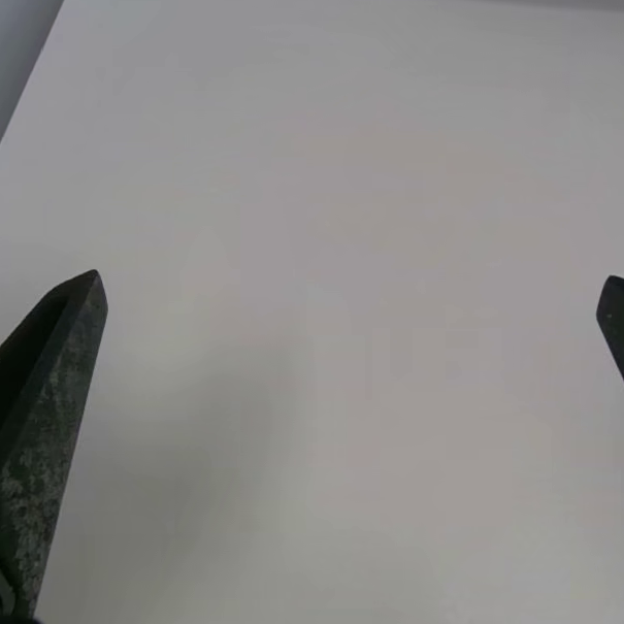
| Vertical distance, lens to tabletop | 29.5 cm |
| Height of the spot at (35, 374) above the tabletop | 21.1 cm |
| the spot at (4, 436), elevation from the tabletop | 21.8 cm |
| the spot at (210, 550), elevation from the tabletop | 0.0 cm |
